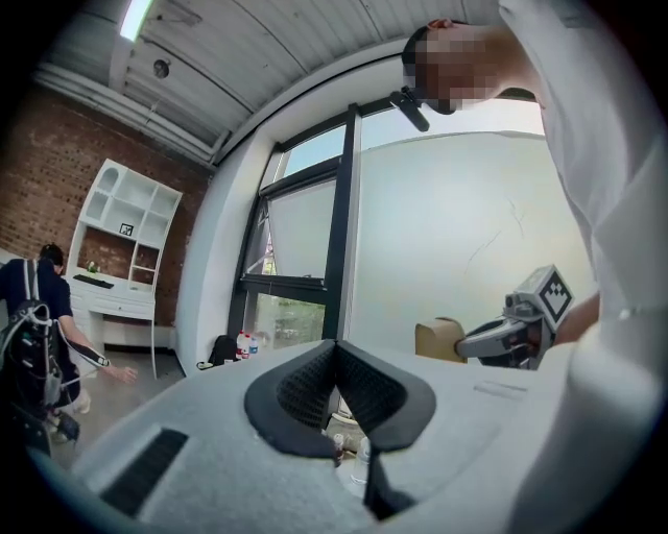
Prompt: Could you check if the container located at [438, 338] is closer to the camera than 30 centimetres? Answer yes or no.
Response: yes

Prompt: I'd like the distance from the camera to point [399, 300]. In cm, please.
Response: 67.1 centimetres

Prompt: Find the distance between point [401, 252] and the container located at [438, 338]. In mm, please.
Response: 572 millimetres

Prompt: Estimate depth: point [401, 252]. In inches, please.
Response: 28.2 inches

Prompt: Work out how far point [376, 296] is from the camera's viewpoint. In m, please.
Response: 0.726 metres

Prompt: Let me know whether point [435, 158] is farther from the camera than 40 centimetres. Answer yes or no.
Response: yes

